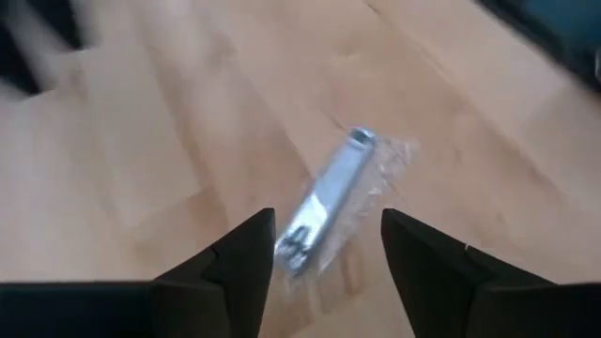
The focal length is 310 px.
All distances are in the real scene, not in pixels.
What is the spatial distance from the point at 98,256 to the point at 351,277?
0.119 metres

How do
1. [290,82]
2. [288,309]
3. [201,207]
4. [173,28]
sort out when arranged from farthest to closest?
[173,28], [290,82], [201,207], [288,309]

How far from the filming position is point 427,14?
0.651ft

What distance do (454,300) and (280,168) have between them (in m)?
0.106

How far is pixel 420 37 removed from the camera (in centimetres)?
19.0

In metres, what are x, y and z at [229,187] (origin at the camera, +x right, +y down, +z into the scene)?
(-0.037, 0.008, 0.154)

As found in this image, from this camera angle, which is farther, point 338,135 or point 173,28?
point 173,28

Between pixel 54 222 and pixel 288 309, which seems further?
pixel 54 222

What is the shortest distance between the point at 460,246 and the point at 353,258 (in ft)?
0.221

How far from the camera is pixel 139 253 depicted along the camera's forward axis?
0.467 feet

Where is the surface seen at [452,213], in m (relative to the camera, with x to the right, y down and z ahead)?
(0.070, 0.020, 0.142)

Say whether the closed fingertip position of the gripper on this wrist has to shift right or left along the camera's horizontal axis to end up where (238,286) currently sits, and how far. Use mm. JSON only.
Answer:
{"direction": "left", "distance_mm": 24}

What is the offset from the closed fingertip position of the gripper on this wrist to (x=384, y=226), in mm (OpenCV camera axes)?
(18, 0, -5)

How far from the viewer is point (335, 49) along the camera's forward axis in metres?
0.189

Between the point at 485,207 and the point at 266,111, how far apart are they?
0.402 ft

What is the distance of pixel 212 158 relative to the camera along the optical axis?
161 mm

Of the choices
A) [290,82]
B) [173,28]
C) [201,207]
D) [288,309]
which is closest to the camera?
[288,309]

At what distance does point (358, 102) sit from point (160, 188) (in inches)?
4.56

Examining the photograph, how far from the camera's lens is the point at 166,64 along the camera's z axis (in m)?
0.192

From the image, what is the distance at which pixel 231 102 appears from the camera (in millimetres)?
176

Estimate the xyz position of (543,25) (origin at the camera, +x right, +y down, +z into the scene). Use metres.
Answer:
(0.151, -0.092, 0.188)

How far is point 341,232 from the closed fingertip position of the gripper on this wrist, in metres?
0.032

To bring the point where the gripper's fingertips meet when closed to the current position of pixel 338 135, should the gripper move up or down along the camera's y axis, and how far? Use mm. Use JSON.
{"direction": "up", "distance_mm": 38}

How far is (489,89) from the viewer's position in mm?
171

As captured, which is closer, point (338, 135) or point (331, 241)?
point (331, 241)

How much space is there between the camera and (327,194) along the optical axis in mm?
138

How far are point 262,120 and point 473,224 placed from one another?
0.389 feet
